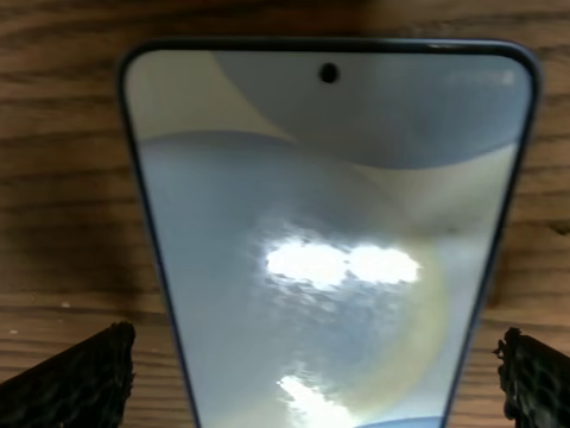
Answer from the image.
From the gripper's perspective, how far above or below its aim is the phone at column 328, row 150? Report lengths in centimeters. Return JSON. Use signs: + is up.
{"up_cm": 4.9}
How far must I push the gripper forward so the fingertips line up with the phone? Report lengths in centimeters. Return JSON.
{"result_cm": 0.8}
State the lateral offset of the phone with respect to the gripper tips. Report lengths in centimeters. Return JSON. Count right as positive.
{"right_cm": 0.2}
